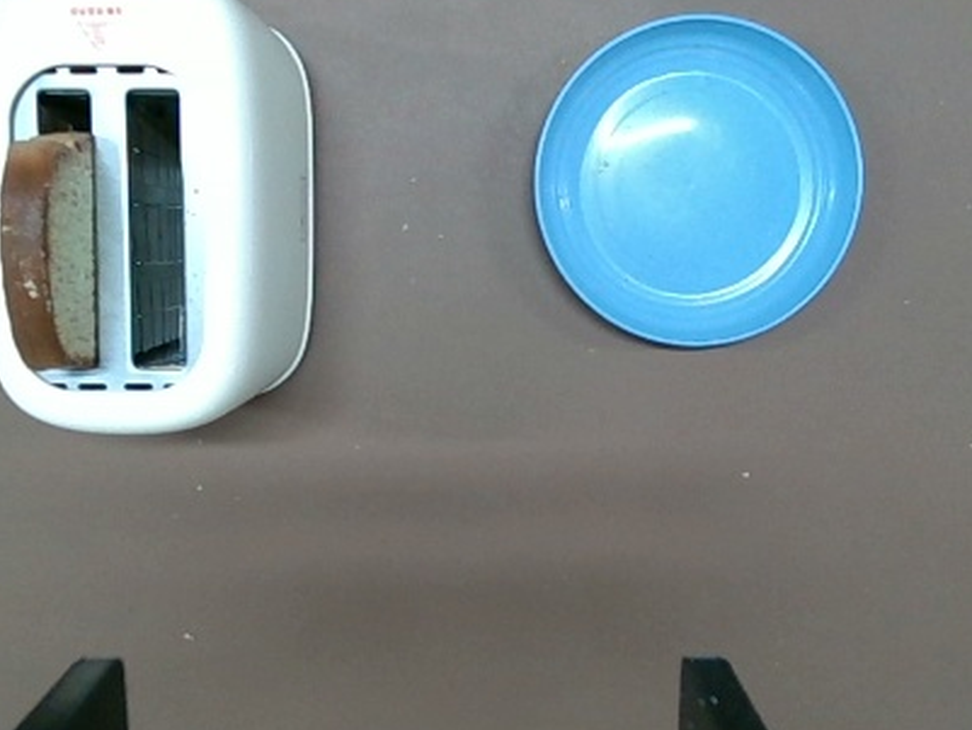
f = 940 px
Comparing the blue plate at (696, 168) and the crusty brown bread slice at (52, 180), the physically smaller object is the crusty brown bread slice.
Toward the toaster at (127, 71), the crusty brown bread slice at (52, 180) needs a camera-frame move of 1.7 cm right, 5.6 cm up and 4.1 cm forward.
toward the crusty brown bread slice, the camera-relative depth direction for the blue plate at (696, 168): closer
Carrying the toaster to the blue plate at (696, 168) means a horizontal move to the right in the frame.
